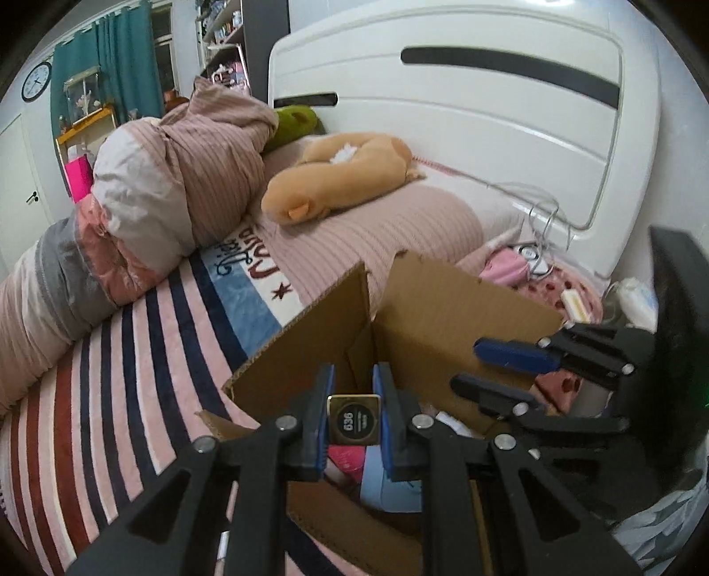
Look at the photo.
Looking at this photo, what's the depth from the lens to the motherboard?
not visible
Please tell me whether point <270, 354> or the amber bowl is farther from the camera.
not visible
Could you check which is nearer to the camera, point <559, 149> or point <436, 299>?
point <436, 299>
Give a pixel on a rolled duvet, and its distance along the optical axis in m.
<146, 200>, 0.364 metres
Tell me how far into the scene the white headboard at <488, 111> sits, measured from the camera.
approx. 0.418 metres
